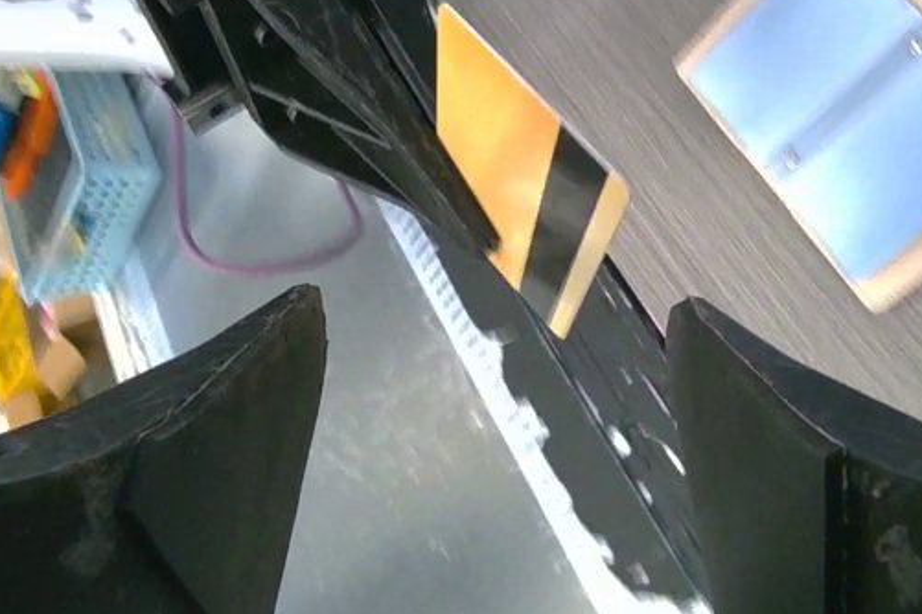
Prompt: how much to nudge the hand left or right for the orange credit card seen at <510, 162>
I need it in inches. Leave out the unit. Positive means left.
Response: -0.1

Prompt: What is the projected distance from the fingertips to the orange credit card seen at <510, 162> along the approach direction, in inches? Leave out the unit.
Response: 1.5

